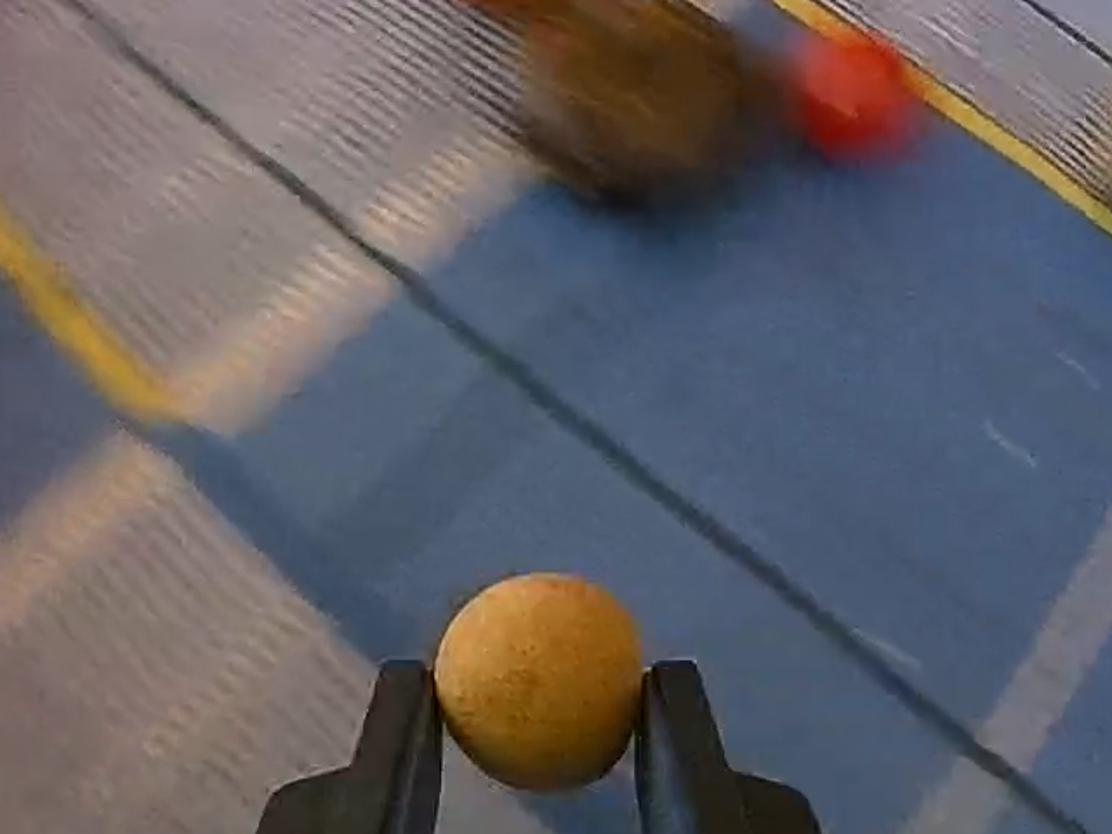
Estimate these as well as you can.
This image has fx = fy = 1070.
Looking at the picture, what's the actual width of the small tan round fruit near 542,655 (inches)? 0.9 in
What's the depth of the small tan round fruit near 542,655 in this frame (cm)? 11.1 cm
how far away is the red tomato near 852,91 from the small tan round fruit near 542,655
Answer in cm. 12.7 cm
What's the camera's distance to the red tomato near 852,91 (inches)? 7.3 in
